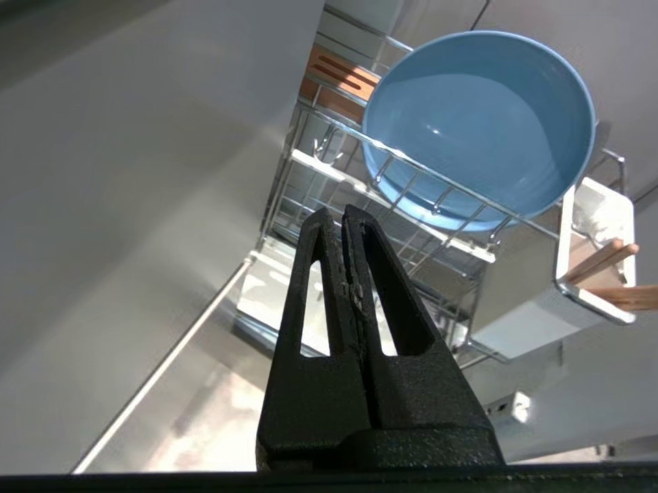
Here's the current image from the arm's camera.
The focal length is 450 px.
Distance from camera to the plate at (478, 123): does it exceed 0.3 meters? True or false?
True.
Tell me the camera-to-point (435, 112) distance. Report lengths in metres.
0.455 meters.
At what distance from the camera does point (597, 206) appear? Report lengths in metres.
0.503 meters.
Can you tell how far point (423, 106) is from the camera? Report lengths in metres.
0.452 meters.
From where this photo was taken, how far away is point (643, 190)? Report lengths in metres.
0.589 meters.
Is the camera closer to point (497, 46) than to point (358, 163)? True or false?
True.
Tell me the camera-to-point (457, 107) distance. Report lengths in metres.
0.450 meters.
